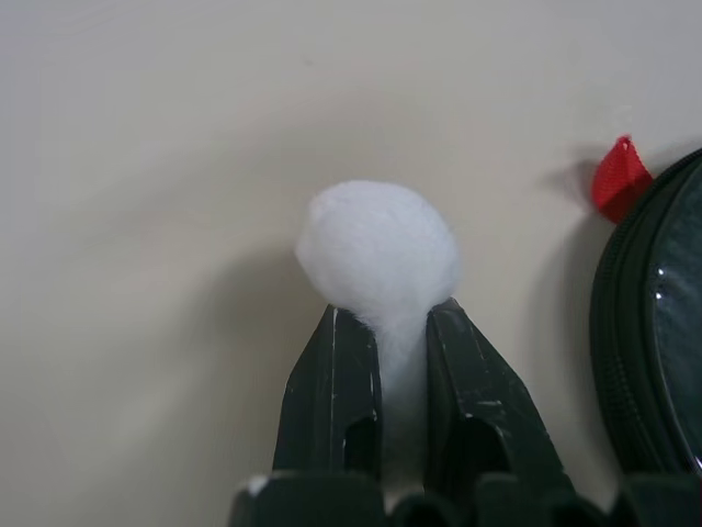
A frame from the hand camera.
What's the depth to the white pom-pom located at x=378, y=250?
0.080 m.

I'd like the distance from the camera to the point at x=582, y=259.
0.131 m.

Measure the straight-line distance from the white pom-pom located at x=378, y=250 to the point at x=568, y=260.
0.079 m.

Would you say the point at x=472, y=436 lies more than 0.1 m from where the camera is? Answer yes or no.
No.

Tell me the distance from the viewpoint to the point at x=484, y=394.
0.064 m.

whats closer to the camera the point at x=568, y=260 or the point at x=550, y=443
The point at x=550, y=443.

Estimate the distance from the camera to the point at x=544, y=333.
0.120 m.

